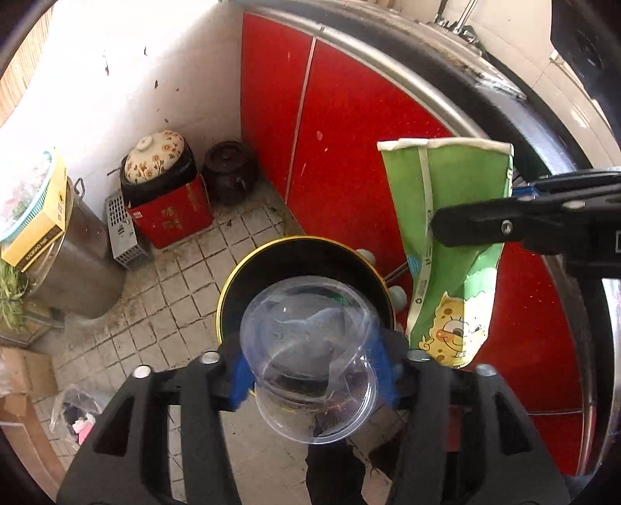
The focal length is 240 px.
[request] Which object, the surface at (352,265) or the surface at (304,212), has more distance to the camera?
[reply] The surface at (304,212)
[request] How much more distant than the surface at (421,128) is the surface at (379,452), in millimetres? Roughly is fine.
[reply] Approximately 323mm
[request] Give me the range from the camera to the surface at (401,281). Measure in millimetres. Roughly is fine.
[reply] Approximately 439mm
